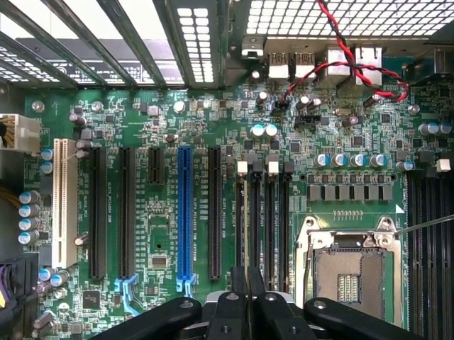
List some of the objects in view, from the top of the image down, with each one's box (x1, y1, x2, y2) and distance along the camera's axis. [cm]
1. green motherboard: [25, 82, 453, 339]; 20.1 cm
2. black plastic part: [270, 100, 290, 116]; 19.4 cm
3. black plastic part: [294, 115, 321, 129]; 19.7 cm
4. black plastic part: [208, 147, 223, 280]; 19.8 cm
5. black plastic part: [148, 147, 165, 185]; 19.7 cm
6. black plastic part: [88, 148, 107, 279]; 19.5 cm
7. black plastic part: [118, 148, 135, 278]; 19.8 cm
8. black plastic part: [407, 171, 454, 339]; 20.0 cm
9. black plastic part: [249, 173, 262, 267]; 20.0 cm
10. black plastic part: [279, 174, 292, 293]; 20.0 cm
11. black plastic part: [264, 176, 276, 290]; 19.8 cm
12. black plastic part: [235, 180, 244, 266]; 20.0 cm
13. black plastic part: [0, 253, 39, 340]; 15.1 cm
14. black plastic part: [304, 298, 423, 340]; 8.7 cm

